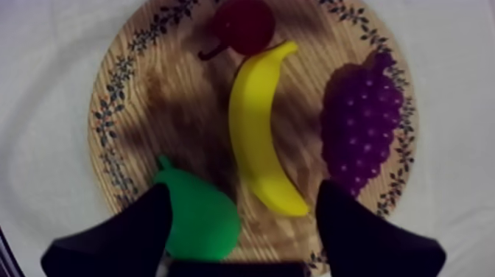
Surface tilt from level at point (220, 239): 23 degrees
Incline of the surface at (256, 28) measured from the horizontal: 19 degrees
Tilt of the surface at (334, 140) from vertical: 18 degrees
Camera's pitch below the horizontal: 77 degrees
